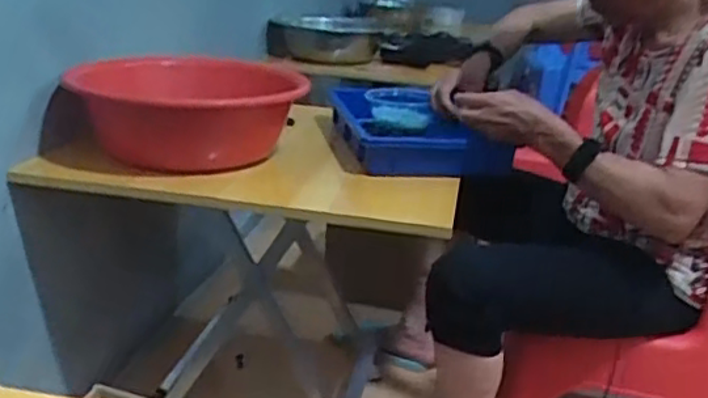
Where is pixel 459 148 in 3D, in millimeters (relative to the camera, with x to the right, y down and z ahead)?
(168, -81, 1198)

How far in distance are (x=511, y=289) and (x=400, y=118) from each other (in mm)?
484

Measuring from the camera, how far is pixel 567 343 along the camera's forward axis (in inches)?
45.54

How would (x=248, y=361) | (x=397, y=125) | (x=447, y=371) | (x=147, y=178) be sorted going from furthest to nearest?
(x=248, y=361)
(x=397, y=125)
(x=447, y=371)
(x=147, y=178)

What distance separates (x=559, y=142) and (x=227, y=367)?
930 mm

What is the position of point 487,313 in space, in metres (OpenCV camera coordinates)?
(0.191, 0.164, 1.076)

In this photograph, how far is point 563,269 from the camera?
114.0 cm

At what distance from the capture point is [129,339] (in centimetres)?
166.1

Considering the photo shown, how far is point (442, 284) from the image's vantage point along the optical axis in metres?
1.013

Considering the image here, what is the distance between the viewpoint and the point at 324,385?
5.696 ft

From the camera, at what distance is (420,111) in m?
1.446

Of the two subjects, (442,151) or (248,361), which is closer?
(442,151)

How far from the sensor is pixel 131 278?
1.542 metres

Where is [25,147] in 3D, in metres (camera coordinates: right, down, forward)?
(-0.492, -0.078, 1.124)

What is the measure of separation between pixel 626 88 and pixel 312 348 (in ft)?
2.948

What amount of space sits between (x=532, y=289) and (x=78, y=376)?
3.434 ft

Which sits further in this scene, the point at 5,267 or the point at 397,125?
the point at 397,125

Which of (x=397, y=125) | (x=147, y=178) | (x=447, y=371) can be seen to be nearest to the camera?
(x=147, y=178)

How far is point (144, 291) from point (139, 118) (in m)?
0.698

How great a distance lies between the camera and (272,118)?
107.6cm

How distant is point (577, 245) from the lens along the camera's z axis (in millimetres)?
1214

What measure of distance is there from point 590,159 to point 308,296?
952 millimetres
